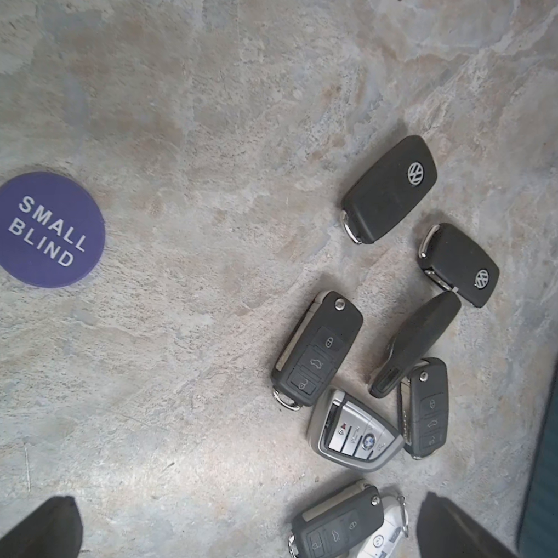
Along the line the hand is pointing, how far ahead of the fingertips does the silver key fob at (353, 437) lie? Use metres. 0.11
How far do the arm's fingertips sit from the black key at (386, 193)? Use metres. 0.18
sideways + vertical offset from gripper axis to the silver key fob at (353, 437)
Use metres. right: 0.06, then down: 0.09
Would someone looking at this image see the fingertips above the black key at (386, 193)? no
